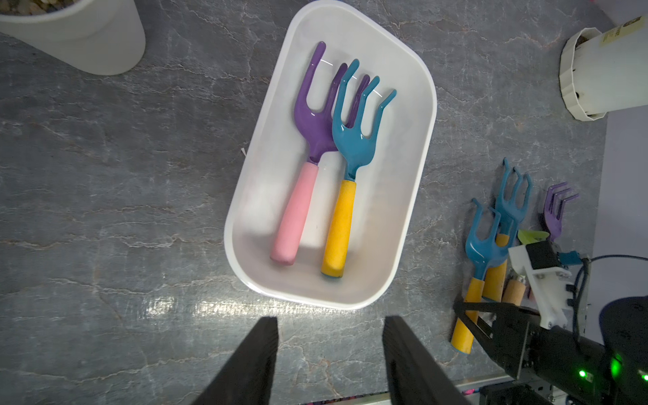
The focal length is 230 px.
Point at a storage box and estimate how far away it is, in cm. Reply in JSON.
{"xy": [385, 196], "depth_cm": 26.2}
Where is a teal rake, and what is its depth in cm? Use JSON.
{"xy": [350, 140], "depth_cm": 25.3}
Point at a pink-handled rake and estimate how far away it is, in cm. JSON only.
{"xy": [298, 210], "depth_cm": 23.5}
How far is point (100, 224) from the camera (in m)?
0.196
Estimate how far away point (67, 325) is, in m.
0.190
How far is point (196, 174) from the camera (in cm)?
22.0
